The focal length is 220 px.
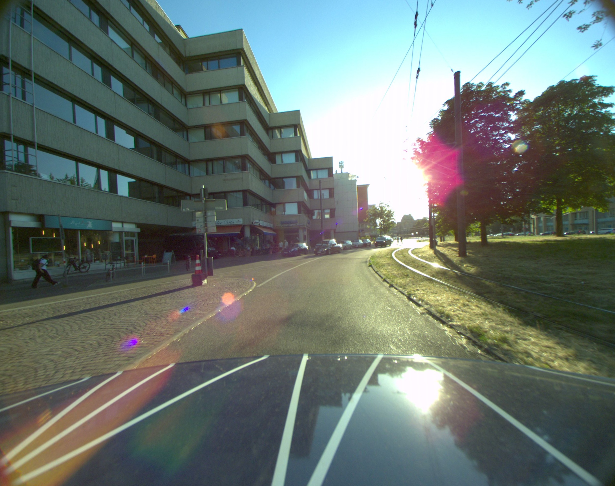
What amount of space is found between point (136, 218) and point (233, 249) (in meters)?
8.91

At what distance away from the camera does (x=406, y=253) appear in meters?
21.5

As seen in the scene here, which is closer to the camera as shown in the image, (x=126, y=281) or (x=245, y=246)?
(x=126, y=281)

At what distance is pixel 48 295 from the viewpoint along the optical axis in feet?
30.8

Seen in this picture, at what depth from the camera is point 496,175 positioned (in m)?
15.4

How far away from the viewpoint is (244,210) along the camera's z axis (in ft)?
80.9

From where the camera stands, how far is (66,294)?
375 inches

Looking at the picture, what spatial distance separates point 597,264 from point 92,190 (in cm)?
2684

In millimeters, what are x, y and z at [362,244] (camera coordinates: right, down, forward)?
(10541, 265, 42682)

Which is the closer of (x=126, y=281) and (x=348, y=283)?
(x=348, y=283)

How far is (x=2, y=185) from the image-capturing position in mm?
10865

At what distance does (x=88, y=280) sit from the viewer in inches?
491

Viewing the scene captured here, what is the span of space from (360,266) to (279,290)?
7.05m

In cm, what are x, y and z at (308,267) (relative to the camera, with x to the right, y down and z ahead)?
(4, 153, 1417)

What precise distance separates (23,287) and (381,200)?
78.5m

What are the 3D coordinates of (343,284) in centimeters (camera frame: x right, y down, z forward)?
(136, 156, 831)

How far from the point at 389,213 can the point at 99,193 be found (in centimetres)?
6963

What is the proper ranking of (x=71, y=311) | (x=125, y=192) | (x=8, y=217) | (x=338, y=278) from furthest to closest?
(x=125, y=192) → (x=8, y=217) → (x=338, y=278) → (x=71, y=311)

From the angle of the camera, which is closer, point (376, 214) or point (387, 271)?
point (387, 271)

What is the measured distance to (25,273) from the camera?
11.6m

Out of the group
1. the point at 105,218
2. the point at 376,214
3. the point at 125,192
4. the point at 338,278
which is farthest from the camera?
the point at 376,214

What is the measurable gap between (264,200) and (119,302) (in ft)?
83.7

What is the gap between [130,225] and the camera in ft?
58.5
